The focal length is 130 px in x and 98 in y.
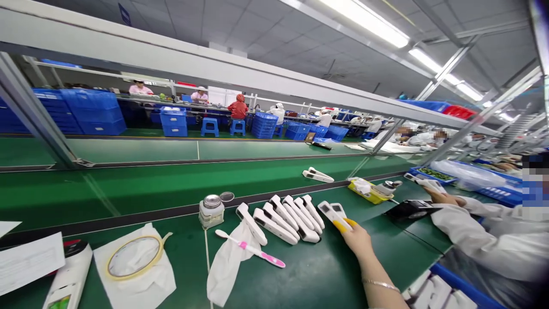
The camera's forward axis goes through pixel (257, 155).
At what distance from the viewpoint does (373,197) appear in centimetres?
58.0

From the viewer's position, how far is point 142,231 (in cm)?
33.3

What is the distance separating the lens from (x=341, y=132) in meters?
4.75

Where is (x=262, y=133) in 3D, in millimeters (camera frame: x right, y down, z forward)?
(125, -783, 3640)

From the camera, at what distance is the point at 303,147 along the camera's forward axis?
4.643ft

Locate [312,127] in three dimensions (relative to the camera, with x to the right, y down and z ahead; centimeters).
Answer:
(173.6, -118.8, 421.2)

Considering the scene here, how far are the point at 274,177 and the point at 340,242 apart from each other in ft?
1.22

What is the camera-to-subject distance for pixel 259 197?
47.2 centimetres

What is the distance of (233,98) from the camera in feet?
15.16

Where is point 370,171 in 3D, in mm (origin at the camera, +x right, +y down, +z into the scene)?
(1273, 237, 1512)

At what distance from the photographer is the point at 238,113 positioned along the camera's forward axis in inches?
128.22

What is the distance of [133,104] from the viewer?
3.56 m

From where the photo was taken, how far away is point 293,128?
3818mm
